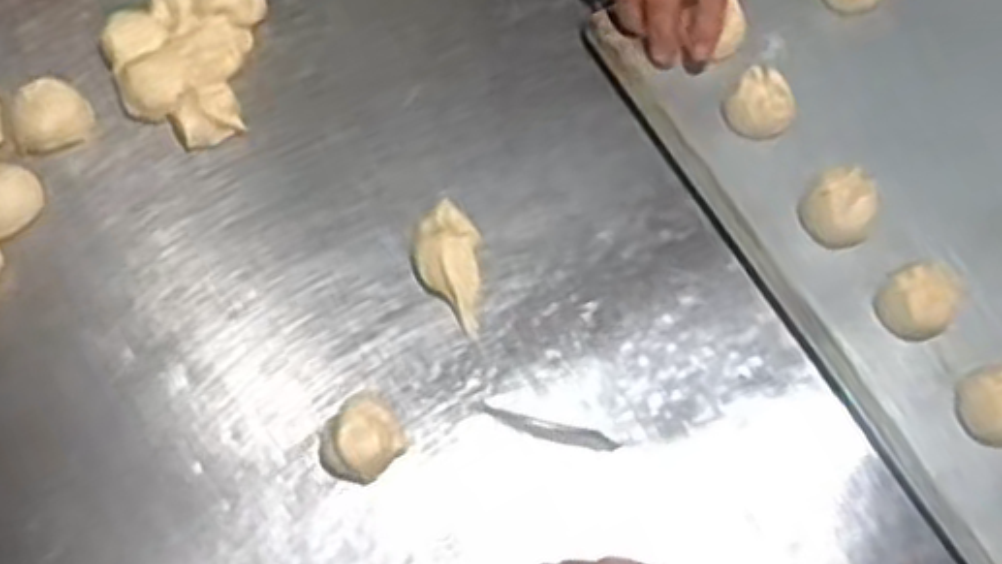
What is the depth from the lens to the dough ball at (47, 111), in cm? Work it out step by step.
Opposite edges: (9, 115), (95, 115)
True span across the line of sight ≈ 5.4 cm
Span in the image = 95 − 9 = 86 px
Focal length ≈ 1260 px
Distance = focal length × true span ÷ span in the image = 1260 × 5.4 ÷ 86 = 79.1 cm
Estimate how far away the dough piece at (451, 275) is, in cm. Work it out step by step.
Opposite edges: (457, 205), (460, 327)
True span across the line of sight ≈ 7.3 cm
Span in the image = √((460 − 457)² + (327 − 205)²) = 122 px
Distance = focal length × true span ÷ span in the image = 1260 × 7.3 ÷ 122 = 75.4 cm
